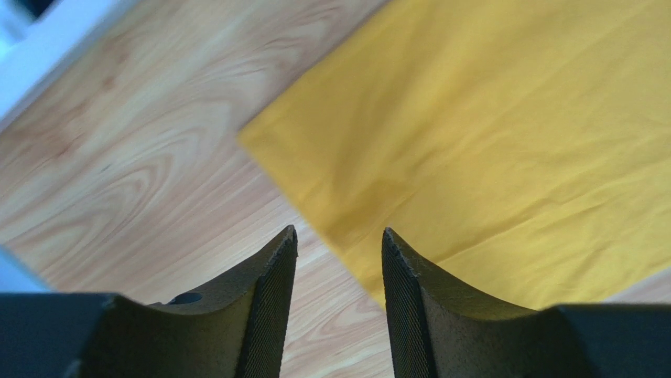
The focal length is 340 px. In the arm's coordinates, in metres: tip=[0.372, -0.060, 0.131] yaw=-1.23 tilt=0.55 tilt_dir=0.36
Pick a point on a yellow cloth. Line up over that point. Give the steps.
Yellow cloth: at (472, 132)
Going straight down, the gripper lands at: (342, 166)
Error right in the picture ≈ 0.097 m
Error up in the picture ≈ 0.028 m
Picture right, in the arm's axes = (cos(yaw), sin(yaw)) = (cos(-1.23), sin(-1.23)) = (0.334, -0.942)
Picture up, in the arm's axes = (-sin(yaw), cos(yaw)) = (0.942, 0.334)
Move = error right * picture right + error up * picture up = 0.097 * (0.334, -0.942) + 0.028 * (0.942, 0.334) = (0.059, -0.082) m
Goal = tip + move = (0.372, -0.060) + (0.059, -0.082) = (0.431, -0.142) m
Length of the move = sqrt(0.059^2 + (-0.082)^2) = 0.101 m
Lined up already (within 0.02 m)? 0.101 >= 0.02, so no
